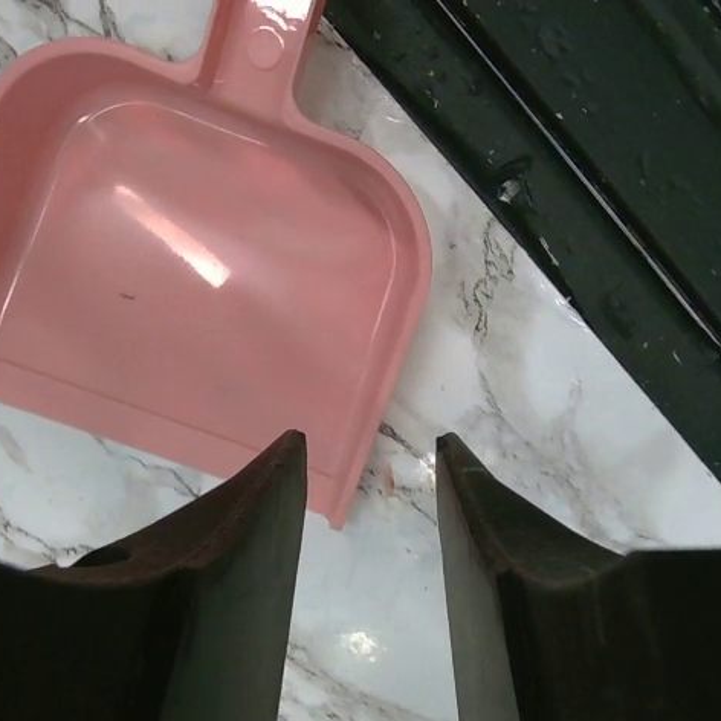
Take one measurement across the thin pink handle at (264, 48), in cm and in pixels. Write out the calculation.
Real size ≈ 2.6 cm
Edge pixels: (209, 28), (301, 61)
Size in the image = √((301 - 209)² + (61 - 28)²) = 98 px
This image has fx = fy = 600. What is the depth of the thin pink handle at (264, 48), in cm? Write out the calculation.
Depth = focal length · real size / size in the image = 600 · 2.6 / 98 = 15.9 cm
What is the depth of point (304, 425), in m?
0.21
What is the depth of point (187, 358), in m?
0.21
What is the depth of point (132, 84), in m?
0.18
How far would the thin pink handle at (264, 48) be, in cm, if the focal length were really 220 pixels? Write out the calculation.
Depth = focal length · real size / size in the image = 220 · 2.6 / 98 = 5.8 cm
